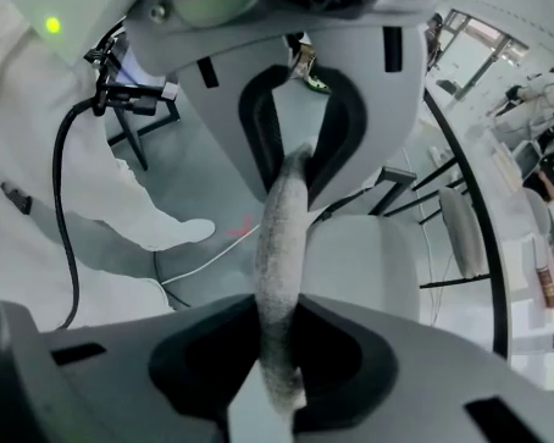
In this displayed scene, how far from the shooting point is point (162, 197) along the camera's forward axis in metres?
0.885

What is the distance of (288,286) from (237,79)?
3.61 inches

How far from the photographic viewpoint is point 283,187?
0.089m

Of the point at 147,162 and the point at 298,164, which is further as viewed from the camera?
the point at 147,162

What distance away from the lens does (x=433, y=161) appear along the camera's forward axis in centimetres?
147.4

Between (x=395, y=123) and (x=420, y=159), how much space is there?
1.989 m

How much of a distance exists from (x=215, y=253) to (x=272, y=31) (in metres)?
0.880

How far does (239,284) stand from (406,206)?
3.352 ft

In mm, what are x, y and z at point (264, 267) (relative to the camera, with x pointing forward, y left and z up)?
(76, 5, -19)

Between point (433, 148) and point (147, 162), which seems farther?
point (433, 148)

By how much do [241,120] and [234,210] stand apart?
87.0cm

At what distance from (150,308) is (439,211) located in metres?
1.617

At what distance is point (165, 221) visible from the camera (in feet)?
2.208

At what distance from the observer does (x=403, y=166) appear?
134.6cm

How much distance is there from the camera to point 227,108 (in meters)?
0.080

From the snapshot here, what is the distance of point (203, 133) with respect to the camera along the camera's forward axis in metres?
1.048

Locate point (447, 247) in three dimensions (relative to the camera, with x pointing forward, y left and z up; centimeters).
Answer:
(112.6, -132.1, -23.2)

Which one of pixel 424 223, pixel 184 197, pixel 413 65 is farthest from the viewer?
pixel 424 223

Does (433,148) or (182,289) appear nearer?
(182,289)

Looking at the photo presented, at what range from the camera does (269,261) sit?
76 millimetres

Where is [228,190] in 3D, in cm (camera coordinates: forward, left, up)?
(95.9, 26.0, 16.1)

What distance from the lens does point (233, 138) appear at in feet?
0.312

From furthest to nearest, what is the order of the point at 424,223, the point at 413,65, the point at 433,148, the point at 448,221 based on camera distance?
the point at 433,148
the point at 424,223
the point at 448,221
the point at 413,65
